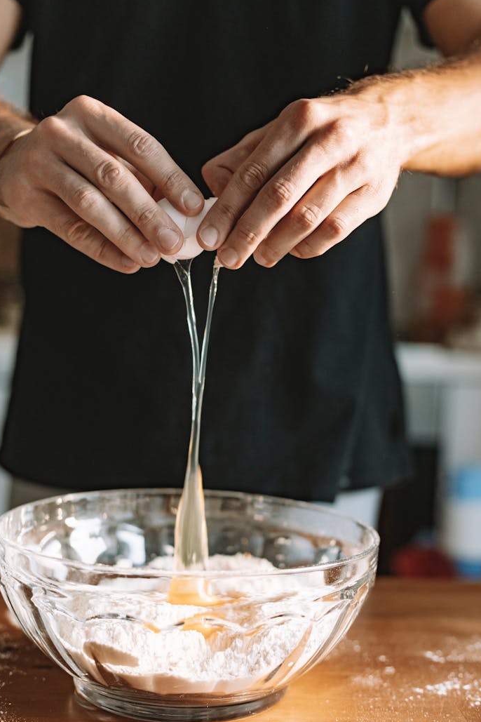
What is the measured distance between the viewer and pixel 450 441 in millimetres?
2433

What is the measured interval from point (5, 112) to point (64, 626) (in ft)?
1.71

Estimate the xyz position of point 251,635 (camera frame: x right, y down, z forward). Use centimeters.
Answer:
(1, 19, 65)

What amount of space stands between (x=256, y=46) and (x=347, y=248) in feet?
0.85

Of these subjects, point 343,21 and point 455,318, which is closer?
point 343,21

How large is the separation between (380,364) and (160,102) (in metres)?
0.44

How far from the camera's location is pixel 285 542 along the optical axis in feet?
2.90

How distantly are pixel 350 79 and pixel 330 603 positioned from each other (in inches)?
25.8

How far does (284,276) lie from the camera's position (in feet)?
3.61

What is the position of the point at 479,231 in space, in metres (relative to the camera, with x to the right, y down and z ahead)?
(0.76, -0.41, 2.92)

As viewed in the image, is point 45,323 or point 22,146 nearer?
point 22,146

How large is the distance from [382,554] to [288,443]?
1.36 meters

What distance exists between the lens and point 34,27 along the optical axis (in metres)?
1.10

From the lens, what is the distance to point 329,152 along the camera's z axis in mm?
711

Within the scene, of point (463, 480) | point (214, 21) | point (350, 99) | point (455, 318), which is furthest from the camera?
point (455, 318)

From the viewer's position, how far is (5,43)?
3.75ft

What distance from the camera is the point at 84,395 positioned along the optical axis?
3.65 ft

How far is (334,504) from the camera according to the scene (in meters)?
1.16

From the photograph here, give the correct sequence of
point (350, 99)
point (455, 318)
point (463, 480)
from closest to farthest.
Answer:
point (350, 99)
point (463, 480)
point (455, 318)

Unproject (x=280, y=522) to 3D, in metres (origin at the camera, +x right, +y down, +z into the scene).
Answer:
(0.04, 0.16, 0.89)

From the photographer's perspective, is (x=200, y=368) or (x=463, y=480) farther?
(x=463, y=480)

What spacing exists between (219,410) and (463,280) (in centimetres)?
190

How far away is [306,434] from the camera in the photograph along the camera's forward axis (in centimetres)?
111
